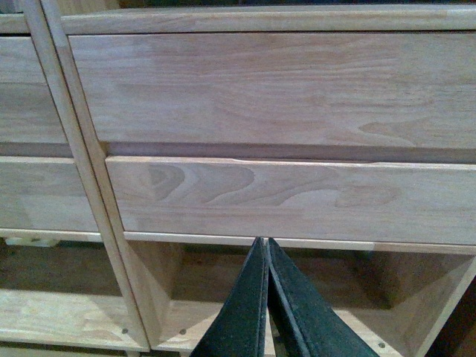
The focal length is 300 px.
To grab the uprights at x=71, y=149, do I steer left or right? Left.
How far forward must the end effector still travel before its fingertips draw level with the uprights at x=71, y=149 (mm)? 291 millimetres.
